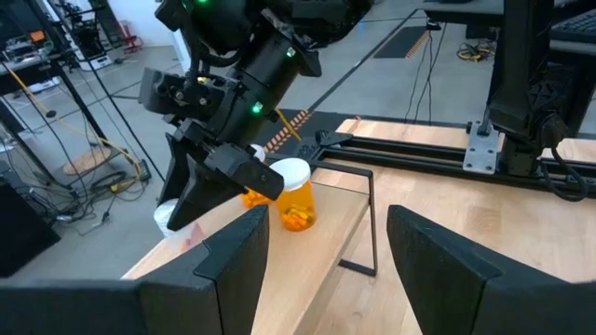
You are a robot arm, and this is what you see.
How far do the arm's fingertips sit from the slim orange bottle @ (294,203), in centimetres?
18.9 centimetres.
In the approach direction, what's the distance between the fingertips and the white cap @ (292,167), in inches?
7.1 inches.
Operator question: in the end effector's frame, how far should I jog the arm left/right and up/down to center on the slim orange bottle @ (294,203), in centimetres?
Left: 1.6 centimetres, down: 7.6 centimetres.
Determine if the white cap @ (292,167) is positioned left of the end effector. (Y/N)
Y.
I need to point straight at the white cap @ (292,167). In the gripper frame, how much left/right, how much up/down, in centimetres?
Left: 1.8 centimetres, down: 4.3 centimetres.
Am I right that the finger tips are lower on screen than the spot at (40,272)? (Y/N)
N.
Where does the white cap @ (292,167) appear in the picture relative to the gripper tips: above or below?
Above.
